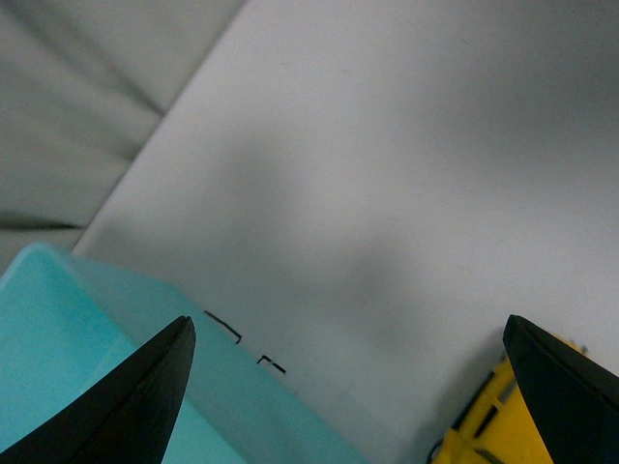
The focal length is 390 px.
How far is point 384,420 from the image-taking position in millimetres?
230

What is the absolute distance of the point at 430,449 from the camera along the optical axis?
0.220 m

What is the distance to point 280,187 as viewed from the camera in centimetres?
28.4

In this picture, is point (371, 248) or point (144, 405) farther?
point (371, 248)

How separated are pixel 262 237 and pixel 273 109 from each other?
3.97 inches

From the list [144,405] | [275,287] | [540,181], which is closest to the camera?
[144,405]

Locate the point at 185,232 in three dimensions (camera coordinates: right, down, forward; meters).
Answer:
(-0.096, -0.004, 0.299)

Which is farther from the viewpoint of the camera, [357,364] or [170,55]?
[170,55]

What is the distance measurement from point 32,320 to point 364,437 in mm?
201

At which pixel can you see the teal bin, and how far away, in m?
(58,330), 0.228 m

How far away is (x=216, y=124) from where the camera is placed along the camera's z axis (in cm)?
31.0

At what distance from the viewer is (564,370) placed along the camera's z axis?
0.258 ft

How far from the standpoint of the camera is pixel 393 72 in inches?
10.91

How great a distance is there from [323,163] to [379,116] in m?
0.052

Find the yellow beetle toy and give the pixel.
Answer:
[484,425]

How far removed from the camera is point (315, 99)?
29.0cm

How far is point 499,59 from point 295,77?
144mm

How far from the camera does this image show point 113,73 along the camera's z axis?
0.832 feet

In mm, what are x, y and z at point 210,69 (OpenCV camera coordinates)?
(-83, -141, 322)
